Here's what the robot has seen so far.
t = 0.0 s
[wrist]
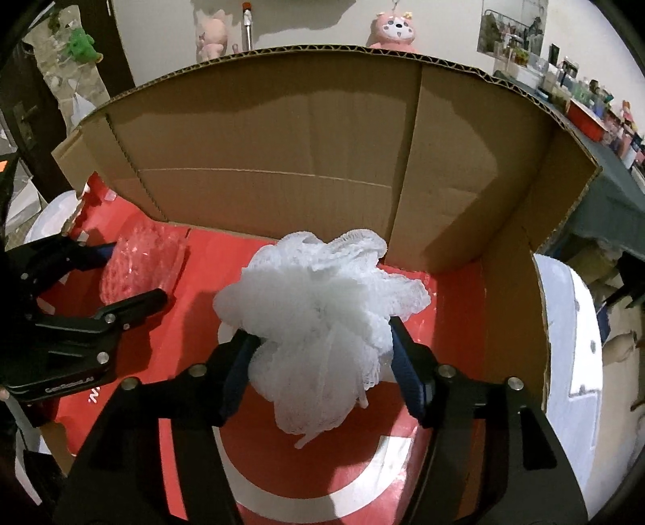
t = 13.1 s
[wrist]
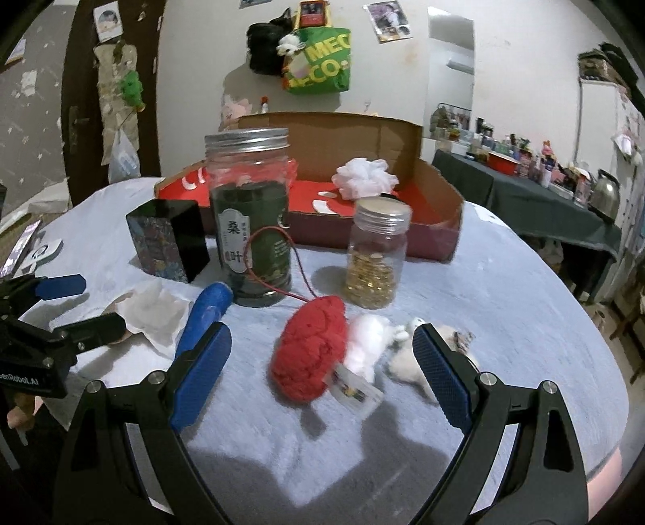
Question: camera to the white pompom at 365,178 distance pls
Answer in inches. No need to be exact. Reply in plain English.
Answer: The depth of the white pompom at 365,178 is 14 inches.

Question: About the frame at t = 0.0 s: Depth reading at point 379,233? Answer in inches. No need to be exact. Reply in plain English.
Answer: From the lens, point 379,233 is about 6 inches away.

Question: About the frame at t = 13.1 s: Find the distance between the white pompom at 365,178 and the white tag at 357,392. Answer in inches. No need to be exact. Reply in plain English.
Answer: The white pompom at 365,178 and the white tag at 357,392 are 13 inches apart.

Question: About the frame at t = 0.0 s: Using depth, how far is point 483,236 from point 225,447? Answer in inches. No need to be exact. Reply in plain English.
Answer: Point 225,447 lies at a distance from point 483,236 of about 8 inches.

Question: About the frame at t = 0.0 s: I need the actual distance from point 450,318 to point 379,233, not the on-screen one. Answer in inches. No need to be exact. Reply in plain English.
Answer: The estimated distance from point 379,233 to point 450,318 is 3 inches.

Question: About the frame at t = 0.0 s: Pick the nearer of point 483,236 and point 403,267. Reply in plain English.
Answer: The nearer to the camera, of point 483,236 and point 403,267, is point 483,236.

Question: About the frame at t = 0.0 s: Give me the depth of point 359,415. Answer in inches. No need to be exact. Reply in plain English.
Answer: The distance between the camera and point 359,415 comes out to 5 inches.

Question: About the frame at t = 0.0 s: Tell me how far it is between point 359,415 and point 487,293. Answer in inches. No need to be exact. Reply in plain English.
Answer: The 3D distance between point 359,415 and point 487,293 comes to 4 inches.

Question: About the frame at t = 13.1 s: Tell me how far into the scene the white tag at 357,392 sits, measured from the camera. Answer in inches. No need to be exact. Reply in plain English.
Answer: The distance between the lens and the white tag at 357,392 is 3 inches.

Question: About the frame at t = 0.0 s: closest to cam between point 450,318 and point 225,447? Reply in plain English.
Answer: In the depth comparison of point 450,318 and point 225,447, the closer one is point 225,447.

